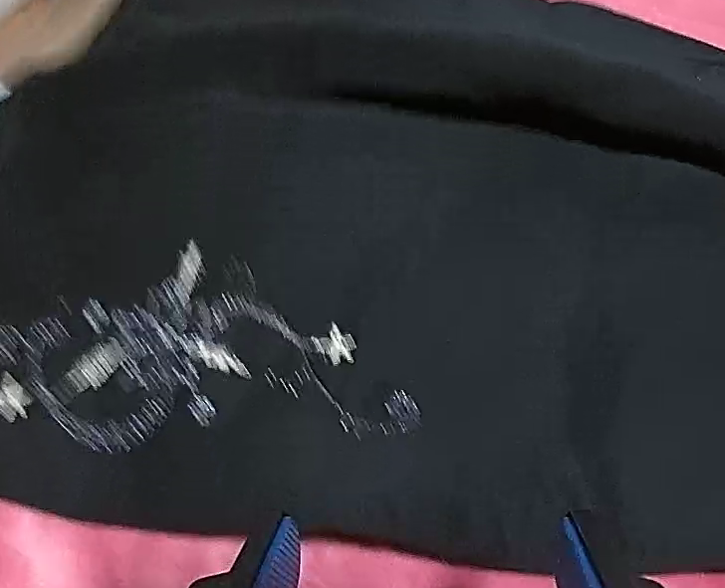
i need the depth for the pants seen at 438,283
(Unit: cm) about 22.8 centimetres
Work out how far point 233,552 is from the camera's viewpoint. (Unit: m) about 0.173 metres
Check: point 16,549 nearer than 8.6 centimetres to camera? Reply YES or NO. NO
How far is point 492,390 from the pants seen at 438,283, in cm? about 4.7 centimetres
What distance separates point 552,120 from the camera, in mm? about 275 millimetres
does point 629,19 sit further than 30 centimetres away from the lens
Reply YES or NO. YES
